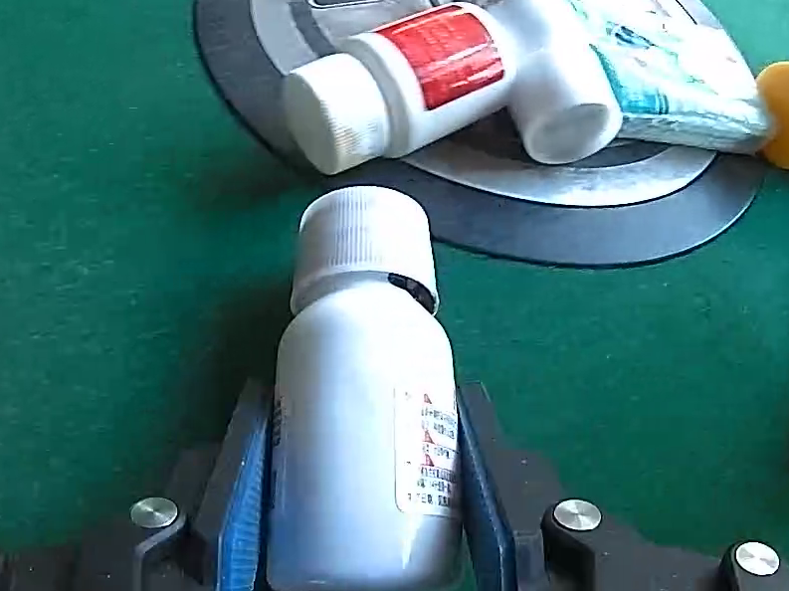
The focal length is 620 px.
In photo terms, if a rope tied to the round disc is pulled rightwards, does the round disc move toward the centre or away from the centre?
away from the centre

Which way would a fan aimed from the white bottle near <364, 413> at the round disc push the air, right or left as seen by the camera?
right

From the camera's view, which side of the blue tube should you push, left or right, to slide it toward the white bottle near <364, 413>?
right

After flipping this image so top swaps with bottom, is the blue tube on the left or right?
right

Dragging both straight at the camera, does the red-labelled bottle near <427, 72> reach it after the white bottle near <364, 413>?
yes

